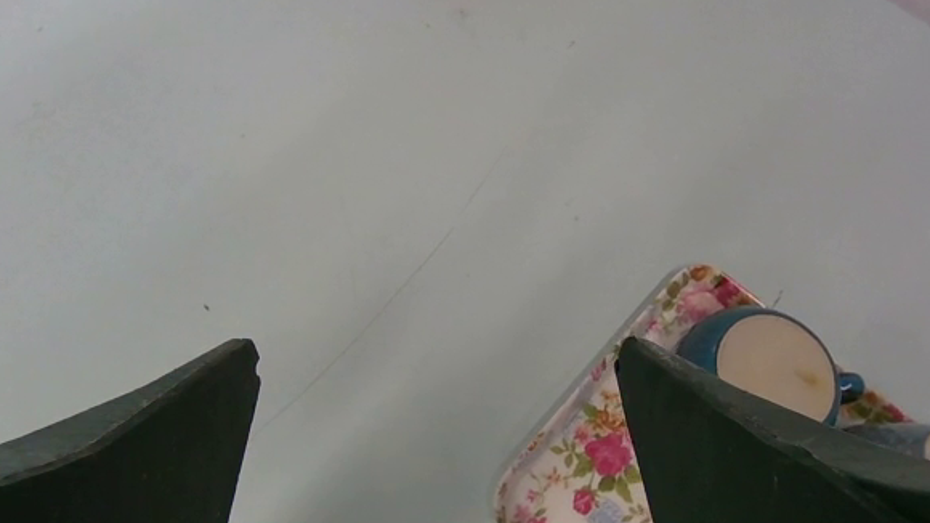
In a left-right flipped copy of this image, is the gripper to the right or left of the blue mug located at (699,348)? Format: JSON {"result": "right"}
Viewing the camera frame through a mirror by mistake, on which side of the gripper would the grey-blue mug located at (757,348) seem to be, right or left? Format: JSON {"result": "left"}
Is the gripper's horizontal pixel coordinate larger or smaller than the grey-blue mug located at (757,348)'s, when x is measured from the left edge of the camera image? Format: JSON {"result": "smaller"}
